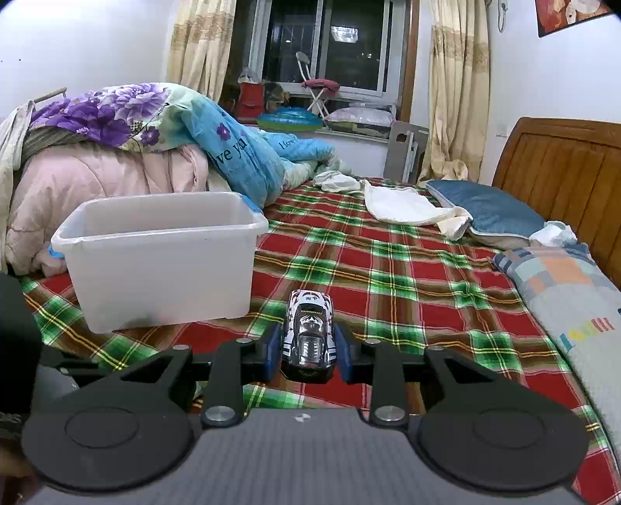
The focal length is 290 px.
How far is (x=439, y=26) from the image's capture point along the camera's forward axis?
1.33 metres

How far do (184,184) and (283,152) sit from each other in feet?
2.37

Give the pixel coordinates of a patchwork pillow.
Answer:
(574,299)

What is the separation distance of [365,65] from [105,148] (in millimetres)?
2486

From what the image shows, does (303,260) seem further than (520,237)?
No

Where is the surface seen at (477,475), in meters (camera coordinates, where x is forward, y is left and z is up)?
(0.033, -0.030, -0.038)

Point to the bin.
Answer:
(163, 268)

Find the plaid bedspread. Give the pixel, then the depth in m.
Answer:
[408,279], 0.534 m

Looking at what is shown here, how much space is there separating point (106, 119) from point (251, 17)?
8.553 ft

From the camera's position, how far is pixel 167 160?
502 millimetres

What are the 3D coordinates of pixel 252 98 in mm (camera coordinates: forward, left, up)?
(2075, 435, 1316)

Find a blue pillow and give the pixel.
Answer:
(489, 218)

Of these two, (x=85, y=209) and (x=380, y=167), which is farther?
(x=380, y=167)

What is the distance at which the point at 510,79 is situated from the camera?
1.20m

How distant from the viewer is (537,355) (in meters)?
0.33

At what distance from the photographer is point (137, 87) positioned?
1.451ft

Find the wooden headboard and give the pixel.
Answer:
(562, 167)

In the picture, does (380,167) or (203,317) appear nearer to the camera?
(203,317)

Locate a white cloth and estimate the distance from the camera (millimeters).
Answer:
[408, 205], 927 millimeters

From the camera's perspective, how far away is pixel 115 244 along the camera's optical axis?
0.26 meters

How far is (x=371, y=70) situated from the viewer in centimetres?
216.3

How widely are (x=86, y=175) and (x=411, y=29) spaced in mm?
2203

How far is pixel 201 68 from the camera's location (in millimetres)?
1673
